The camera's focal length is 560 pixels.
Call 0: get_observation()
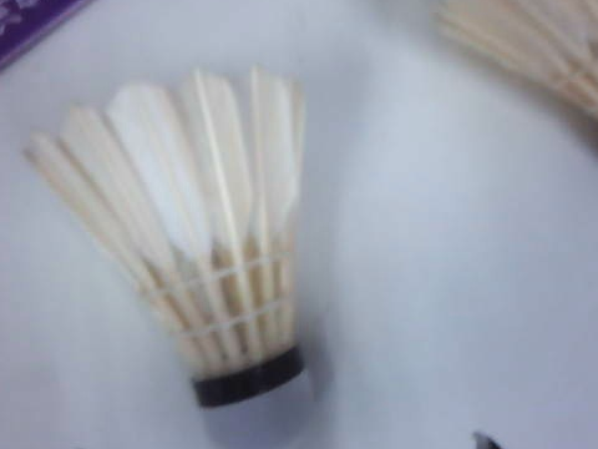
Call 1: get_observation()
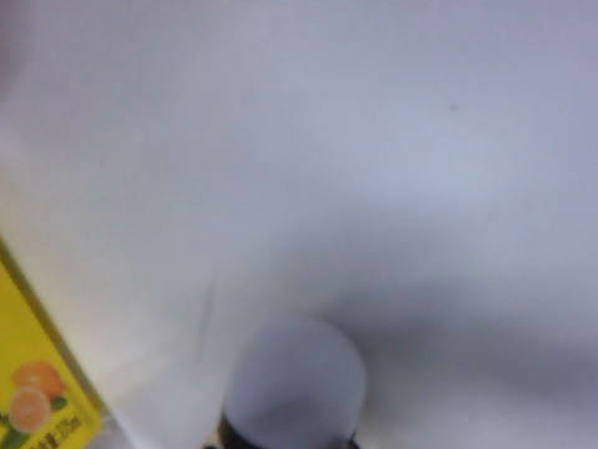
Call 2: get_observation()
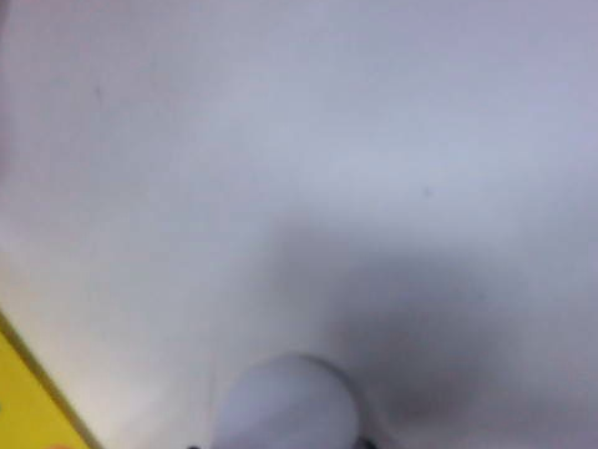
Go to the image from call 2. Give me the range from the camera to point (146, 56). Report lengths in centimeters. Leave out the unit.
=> 10.0
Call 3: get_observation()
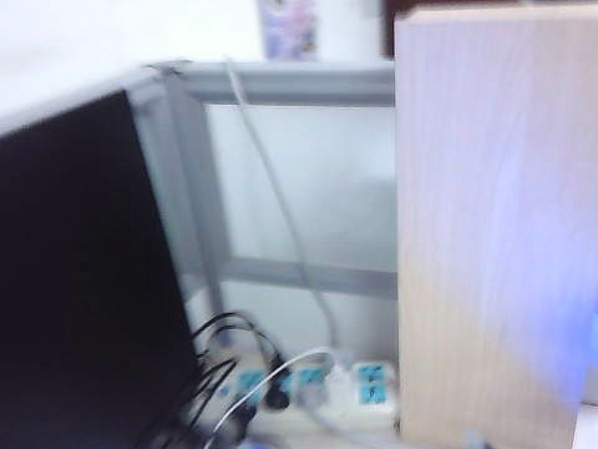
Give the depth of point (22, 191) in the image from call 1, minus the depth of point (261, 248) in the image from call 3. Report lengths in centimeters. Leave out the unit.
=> -67.2
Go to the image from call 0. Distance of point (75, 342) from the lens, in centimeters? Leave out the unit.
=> 15.5
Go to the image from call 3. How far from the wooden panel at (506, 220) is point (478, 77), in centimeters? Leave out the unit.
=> 14.0
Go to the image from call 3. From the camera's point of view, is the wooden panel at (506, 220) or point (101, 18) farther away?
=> point (101, 18)
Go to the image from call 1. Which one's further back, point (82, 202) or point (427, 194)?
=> point (82, 202)
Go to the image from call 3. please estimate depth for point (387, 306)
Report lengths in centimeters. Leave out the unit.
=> 78.2
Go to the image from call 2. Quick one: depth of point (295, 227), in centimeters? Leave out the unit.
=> 9.9
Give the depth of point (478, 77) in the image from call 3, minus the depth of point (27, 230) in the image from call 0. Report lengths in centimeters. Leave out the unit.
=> 32.5
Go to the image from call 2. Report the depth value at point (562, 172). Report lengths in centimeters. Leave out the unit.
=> 7.1
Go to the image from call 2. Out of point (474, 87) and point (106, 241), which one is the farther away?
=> point (106, 241)
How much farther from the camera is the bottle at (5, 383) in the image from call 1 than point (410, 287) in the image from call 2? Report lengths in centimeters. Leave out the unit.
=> 6.3
